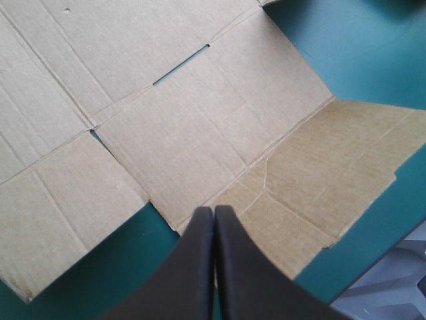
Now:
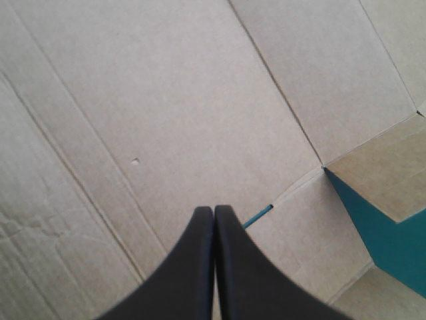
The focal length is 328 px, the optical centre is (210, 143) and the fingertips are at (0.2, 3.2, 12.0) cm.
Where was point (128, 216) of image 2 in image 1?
[64, 58]
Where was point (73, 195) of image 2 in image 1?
[14, 41]
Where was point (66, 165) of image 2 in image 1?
[6, 16]
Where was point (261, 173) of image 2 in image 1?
[193, 14]
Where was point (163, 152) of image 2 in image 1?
[92, 1]
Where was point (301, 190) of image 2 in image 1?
[238, 28]
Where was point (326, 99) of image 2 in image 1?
out of view
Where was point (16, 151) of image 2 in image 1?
out of view
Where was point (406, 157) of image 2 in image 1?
out of view
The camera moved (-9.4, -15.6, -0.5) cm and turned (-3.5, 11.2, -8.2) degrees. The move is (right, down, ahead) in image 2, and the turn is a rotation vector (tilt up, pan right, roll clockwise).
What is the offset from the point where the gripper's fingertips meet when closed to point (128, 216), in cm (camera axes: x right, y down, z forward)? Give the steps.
Match in image 1: (64, 58)
Lens distortion: small
Corrected for the turn = (64, 58) rotated by (3.5, -11.2, 8.2) degrees = (-8, -3)
Shift in y = -3 - 216 = -219 px
Pixels from centre = -3 - 143 = -146 px
Depth = (focal length * move down - pixels from centre * move ahead) / shift = (328 * (-15.6) - (-146) * (-0.5)) / (-219) = (-5116.8 - 73) / (-219) = -5189.8 / (-219) = 23.7 cm
Right of the camera = (x - centre x) * depth / focal length = (128 - 210) * 23.7 / 328 = -5.9 cm
Down from the camera = (y - centre y) * depth / focal length = (216 - 143) * 23.7 / 328 = 5.3 cm
From the fingertips = (right, down, depth) - fingertips = (-5.9, 5.3, 23.7) - (0.2, 3.2, 12.0) = (-6.1, 2.1, 11.7) cm
Between the fingers? no
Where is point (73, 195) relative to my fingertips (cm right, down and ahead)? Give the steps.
Match in image 1: (14, 41)
Lens distortion: small
Corrected for the turn = (14, 41) rotated by (3.5, -11.2, 8.2) degrees = (-70, -36)
Shift in y = -36 - 195 = -231 px
Pixels from centre = -36 - 143 = -179 px
Depth = (focal length * move down - pixels from centre * move ahead) / shift = (328 * (-15.6) - (-179) * (-0.5)) / (-231) = (-5116.8 - 89.5) / (-231) = -5206.3 / (-231) = 22.5 cm
Right of the camera = (x - centre x) * depth / focal length = (73 - 210) * 22.5 / 328 = -9.4 cm
Down from the camera = (y - centre y) * depth / focal length = (195 - 143) * 22.5 / 328 = 3.6 cm
From the fingertips = (right, down, depth) - fingertips = (-9.4, 3.6, 22.5) - (0.2, 3.2, 12.0) = (-9.6, 0.4, 10.5) cm
Between the fingers? no
